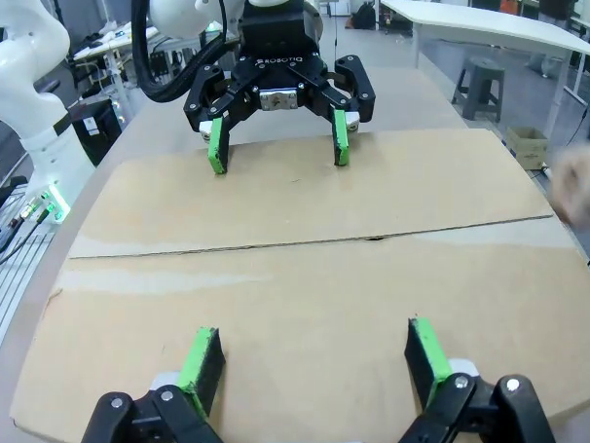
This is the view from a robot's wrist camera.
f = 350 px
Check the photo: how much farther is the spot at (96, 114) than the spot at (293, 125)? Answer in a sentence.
The spot at (96, 114) sits deeper in the scene than the spot at (293, 125), by 126.4 cm.
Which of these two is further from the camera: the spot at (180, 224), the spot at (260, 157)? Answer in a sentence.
Of the spot at (180, 224) and the spot at (260, 157), the one sitting further away is the spot at (260, 157).
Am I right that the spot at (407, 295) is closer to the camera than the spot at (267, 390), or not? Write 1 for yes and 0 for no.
0
